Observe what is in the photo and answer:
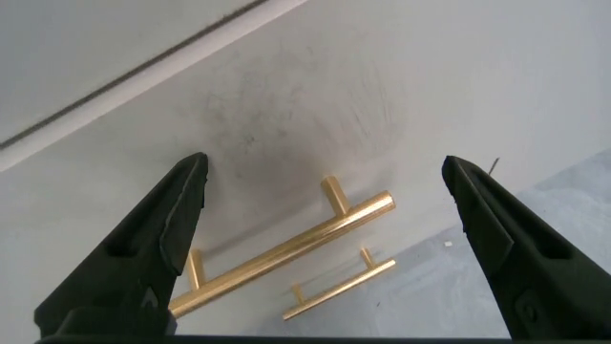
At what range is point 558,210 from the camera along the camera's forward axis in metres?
0.544

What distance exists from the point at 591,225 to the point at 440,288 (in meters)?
0.273

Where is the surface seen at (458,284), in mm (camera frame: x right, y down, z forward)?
(270, 197, 540)

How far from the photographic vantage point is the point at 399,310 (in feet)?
1.800

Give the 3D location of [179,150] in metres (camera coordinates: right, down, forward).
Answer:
(-0.049, -0.008, 0.123)

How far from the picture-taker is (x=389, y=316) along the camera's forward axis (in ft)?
1.802

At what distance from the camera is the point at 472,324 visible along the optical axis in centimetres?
51.2

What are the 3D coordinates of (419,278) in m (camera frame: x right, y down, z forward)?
(0.208, 0.193, 0.559)

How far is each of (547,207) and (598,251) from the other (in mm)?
93

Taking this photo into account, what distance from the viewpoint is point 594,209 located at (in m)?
0.531

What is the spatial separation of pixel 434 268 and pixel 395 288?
0.256ft

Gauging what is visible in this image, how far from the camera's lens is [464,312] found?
1.709 ft

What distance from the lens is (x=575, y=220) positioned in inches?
20.96

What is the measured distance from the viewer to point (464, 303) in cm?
52.7

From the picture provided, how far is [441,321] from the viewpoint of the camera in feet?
1.723

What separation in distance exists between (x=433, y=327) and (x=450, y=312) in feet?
0.121
